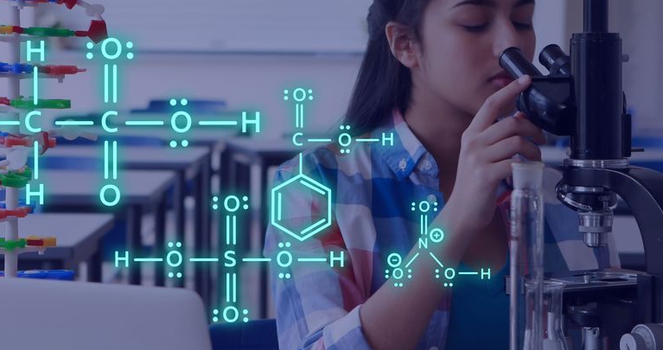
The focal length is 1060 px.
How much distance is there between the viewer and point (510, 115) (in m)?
0.97

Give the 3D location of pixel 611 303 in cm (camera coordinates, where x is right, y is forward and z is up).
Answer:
(23, 87, -11)

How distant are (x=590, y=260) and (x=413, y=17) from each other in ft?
1.14

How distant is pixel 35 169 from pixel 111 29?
172 mm

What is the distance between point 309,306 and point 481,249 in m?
0.20

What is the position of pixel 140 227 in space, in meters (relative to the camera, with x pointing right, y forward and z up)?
(-0.47, 2.63, -0.13)

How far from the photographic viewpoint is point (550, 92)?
0.90 meters

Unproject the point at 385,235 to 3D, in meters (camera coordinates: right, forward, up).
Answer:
(0.06, 1.17, -0.07)

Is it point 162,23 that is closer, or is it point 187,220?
point 187,220

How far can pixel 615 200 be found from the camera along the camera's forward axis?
0.88 meters

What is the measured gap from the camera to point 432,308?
1.08 metres

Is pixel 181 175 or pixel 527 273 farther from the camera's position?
pixel 181 175

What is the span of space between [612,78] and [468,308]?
0.39 metres

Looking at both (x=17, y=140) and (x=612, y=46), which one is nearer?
(x=612, y=46)

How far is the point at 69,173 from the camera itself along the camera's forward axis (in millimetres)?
2994

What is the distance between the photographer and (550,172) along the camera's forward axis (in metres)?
1.18

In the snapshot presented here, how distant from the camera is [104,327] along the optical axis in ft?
2.06

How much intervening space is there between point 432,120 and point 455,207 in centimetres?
19

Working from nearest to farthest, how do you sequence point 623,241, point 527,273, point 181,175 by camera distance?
point 527,273 → point 623,241 → point 181,175

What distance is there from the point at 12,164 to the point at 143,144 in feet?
7.90

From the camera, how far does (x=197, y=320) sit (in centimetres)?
64

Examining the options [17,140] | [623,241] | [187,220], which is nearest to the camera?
[17,140]

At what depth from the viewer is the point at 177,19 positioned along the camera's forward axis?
590cm
